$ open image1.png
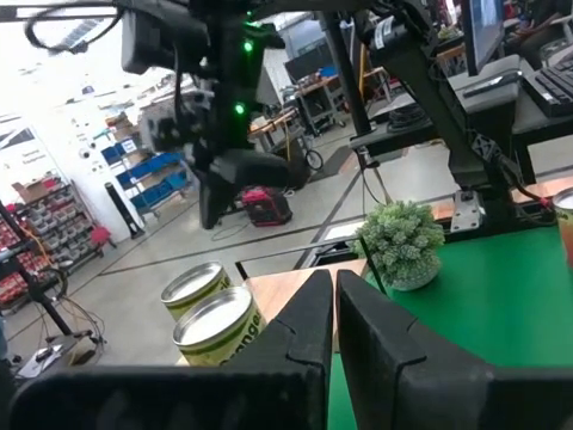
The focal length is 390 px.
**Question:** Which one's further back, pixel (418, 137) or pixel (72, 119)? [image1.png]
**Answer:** I think pixel (72, 119).

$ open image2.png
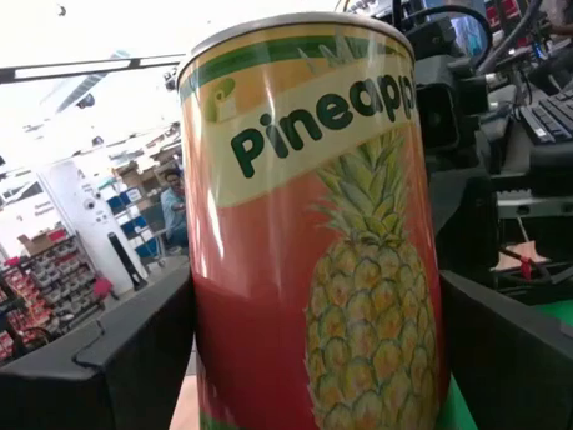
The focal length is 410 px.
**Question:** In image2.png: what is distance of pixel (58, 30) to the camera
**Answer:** Around 360.8 centimetres.

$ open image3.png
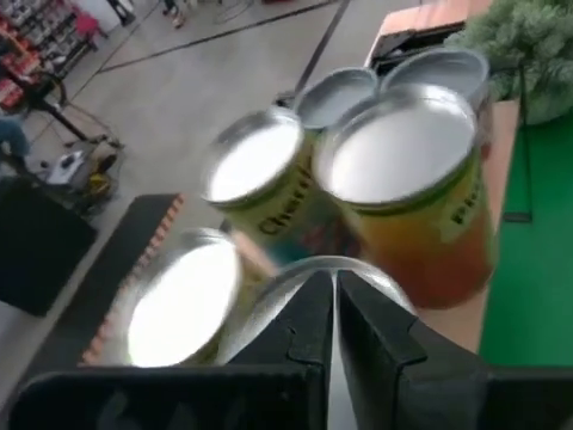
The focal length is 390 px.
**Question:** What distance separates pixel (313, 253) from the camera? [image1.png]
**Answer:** Pixel (313, 253) sits about 90.8 centimetres away.

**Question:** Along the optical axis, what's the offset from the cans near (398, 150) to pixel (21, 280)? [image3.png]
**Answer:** 202.4 centimetres, approximately.

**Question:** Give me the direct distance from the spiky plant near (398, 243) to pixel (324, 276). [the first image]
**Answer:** I'd say 50.4 centimetres.

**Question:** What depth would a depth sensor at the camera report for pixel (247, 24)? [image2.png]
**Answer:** Roughly 8.6 centimetres from the viewpoint.

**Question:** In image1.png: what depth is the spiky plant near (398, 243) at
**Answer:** Its depth is about 57.8 centimetres.

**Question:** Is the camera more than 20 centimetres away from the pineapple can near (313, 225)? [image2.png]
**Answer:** nope

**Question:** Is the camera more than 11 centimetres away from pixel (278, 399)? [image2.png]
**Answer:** nope

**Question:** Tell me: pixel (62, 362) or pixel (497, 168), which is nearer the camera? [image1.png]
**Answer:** It's pixel (497, 168).

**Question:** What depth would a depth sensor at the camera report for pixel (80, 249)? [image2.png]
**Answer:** Close to 538.9 centimetres.

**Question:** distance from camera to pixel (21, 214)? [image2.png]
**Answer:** Its depth is about 478.4 centimetres.

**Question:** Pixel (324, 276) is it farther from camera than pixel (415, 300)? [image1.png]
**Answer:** nope

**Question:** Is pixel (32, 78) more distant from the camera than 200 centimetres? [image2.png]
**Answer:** yep

